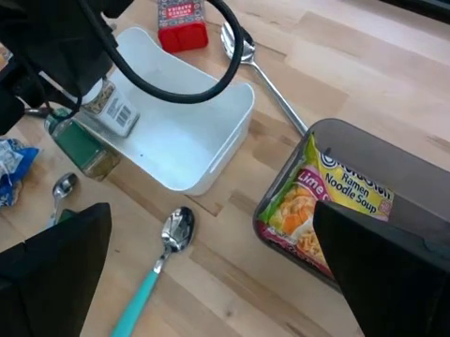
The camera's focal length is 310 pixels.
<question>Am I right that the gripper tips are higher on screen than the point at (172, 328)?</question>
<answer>yes</answer>
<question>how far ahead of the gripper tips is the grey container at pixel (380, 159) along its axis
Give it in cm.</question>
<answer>16.2 cm</answer>
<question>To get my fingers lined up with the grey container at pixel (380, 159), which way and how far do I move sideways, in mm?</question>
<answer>159 mm to the right</answer>
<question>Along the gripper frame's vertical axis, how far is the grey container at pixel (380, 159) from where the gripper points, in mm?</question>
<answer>34 mm down</answer>
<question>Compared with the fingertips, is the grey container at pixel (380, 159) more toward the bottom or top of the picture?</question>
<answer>top</answer>
